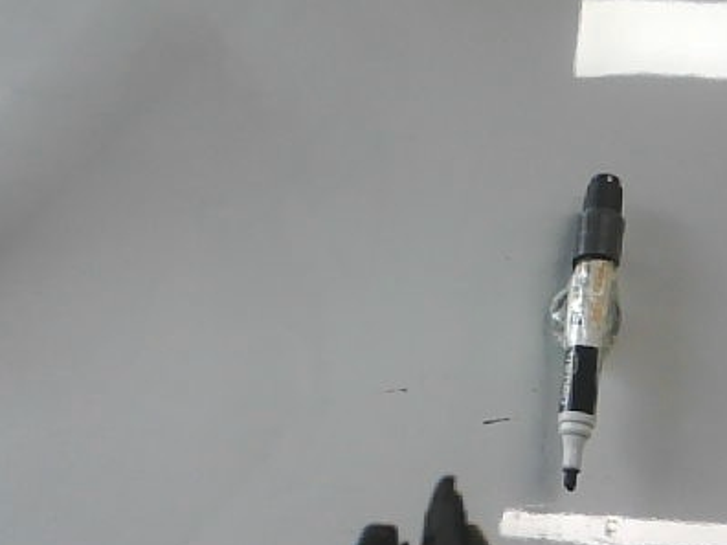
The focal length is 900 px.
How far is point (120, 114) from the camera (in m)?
0.42
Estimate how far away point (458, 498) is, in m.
0.12
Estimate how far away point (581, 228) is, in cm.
38.7
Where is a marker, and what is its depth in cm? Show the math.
Location: (593, 309)
Edge pixels: (564, 331), (614, 334)
Apparent span = sqrt((614 - 564)^2 + (334 - 331)^2) = 50 px
Real span: about 2.1 cm
Distance = focal length * real span / apparent span = 900 * 2.1 / 50 = 37.8 cm
